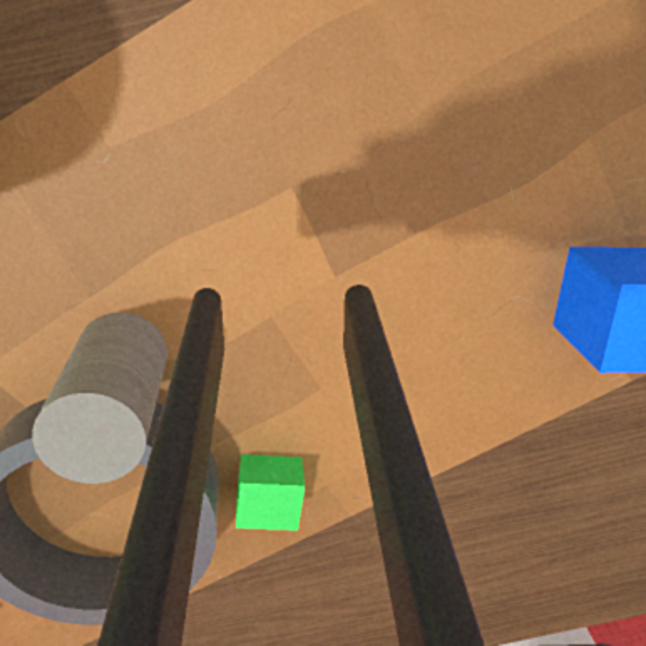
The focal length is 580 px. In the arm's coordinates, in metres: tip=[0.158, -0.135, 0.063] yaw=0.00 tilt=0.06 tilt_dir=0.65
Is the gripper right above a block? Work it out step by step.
Block: pixel (270, 492)
Going straight down, the gripper lands at: (272, 231)
Gap right in the image ≈ -0.004 m
Gap up in the image ≈ -0.100 m
Image right, in the arm's axes = (cos(yaw), sin(yaw)) = (cos(0.00), sin(0.00)) = (1.000, 0.000)
Image up, in the arm's axes = (-sin(yaw), cos(yaw)) = (0.000, 1.000)
Move = gap right × image right + gap up × image up = -0.004 × (1.000, 0.000) + (-0.100) × (0.000, 1.000) = (-0.004, -0.100) m
Target = tip + move = (0.158, -0.135) + (-0.004, -0.100) = (0.154, -0.235) m
Distance to move = √((-0.004)² + (-0.100)²) = 0.100 m
Lined up (within 0.02 m)? 0.100 ≥ 0.02, so no
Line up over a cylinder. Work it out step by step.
Cylinder: pixel (102, 400)
Going straight down, the gripper lands at: (272, 231)
Gap right in the image ≈ -0.051 m
Gap up in the image ≈ -0.031 m
Image right, in the arm's axes = (cos(yaw), sin(yaw)) = (cos(0.00), sin(0.00)) = (1.000, 0.000)
Image up, in the arm's axes = (-sin(yaw), cos(yaw)) = (0.000, 1.000)
Move = gap right × image right + gap up × image up = -0.051 × (1.000, 0.000) + (-0.031) × (0.000, 1.000) = (-0.051, -0.031) m
Target = tip + move = (0.158, -0.135) + (-0.051, -0.031) = (0.107, -0.166) m
Distance to move = √((-0.051)² + (-0.031)²) = 0.060 m
Lined up before the move (within 0.02 m)? 0.060 ≥ 0.02, so no
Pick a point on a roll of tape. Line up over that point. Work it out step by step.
Roll of tape: pixel (35, 559)
Going straight down, the gripper lands at: (272, 231)
Gap right in the image ≈ -0.099 m
Gap up in the image ≈ -0.132 m
Image right, in the arm's axes = (cos(yaw), sin(yaw)) = (cos(0.00), sin(0.00)) = (1.000, 0.000)
Image up, in the arm's axes = (-sin(yaw), cos(yaw)) = (0.000, 1.000)
Move = gap right × image right + gap up × image up = -0.099 × (1.000, 0.000) + (-0.132) × (0.000, 1.000) = (-0.099, -0.132) m
Target = tip + move = (0.158, -0.135) + (-0.099, -0.132) = (0.059, -0.267) m
Distance to move = √((-0.099)² + (-0.132)²) = 0.165 m
Lined up before the move (within 0.02 m)? 0.165 ≥ 0.02, so no
